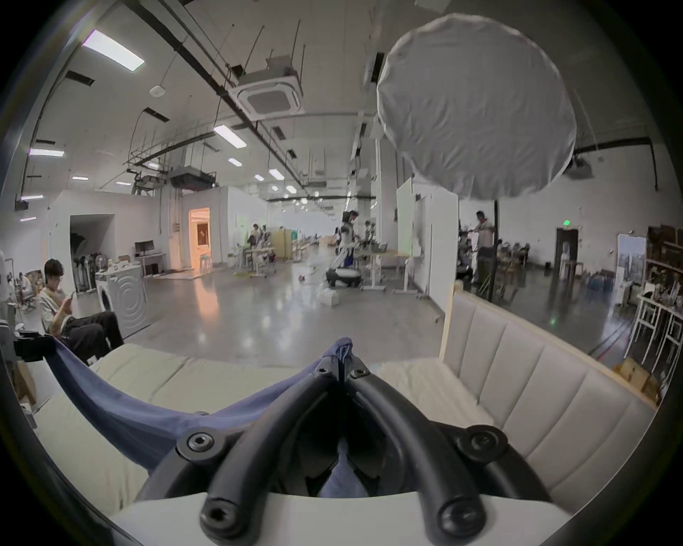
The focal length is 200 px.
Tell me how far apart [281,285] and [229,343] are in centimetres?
220.0

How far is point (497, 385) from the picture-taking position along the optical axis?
49.6 cm

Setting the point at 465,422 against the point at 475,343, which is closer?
the point at 465,422

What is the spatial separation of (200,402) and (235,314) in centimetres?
224.4

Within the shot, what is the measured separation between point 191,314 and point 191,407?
2.594m

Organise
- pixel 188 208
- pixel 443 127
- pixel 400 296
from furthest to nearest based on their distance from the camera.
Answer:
pixel 188 208, pixel 400 296, pixel 443 127

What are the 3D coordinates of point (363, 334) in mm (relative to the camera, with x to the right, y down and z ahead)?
(231, 641, 2051)

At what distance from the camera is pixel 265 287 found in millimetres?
3836

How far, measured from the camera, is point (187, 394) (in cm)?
56.0

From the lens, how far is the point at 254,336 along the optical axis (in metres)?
2.009

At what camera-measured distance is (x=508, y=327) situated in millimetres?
491

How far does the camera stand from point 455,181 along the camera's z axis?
0.805 metres

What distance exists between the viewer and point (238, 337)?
1976 mm

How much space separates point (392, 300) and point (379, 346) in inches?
50.61

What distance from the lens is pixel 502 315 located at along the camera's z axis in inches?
20.86

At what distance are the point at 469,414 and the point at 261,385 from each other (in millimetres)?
778

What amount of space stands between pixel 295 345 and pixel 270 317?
2.583 ft

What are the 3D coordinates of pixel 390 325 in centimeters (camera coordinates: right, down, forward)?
(55.8, 59.8, 220.8)

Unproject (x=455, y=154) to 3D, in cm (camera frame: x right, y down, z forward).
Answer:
(50.1, -52.2, 69.6)

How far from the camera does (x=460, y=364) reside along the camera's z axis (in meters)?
0.740

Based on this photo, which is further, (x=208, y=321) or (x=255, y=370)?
(x=208, y=321)

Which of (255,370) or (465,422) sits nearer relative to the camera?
(465,422)

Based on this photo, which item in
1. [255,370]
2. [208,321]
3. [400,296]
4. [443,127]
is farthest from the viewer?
[400,296]
